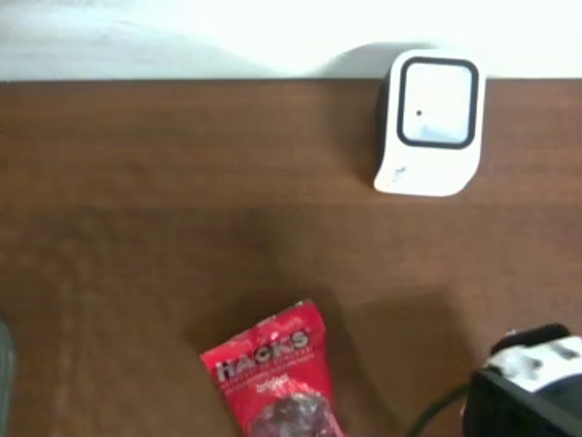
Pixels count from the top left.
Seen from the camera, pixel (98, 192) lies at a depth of 528 mm.
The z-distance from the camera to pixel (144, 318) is 492 mm.
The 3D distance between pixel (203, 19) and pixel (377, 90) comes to 219 mm.
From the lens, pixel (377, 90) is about 613 mm away.
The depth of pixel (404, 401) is 501 mm.
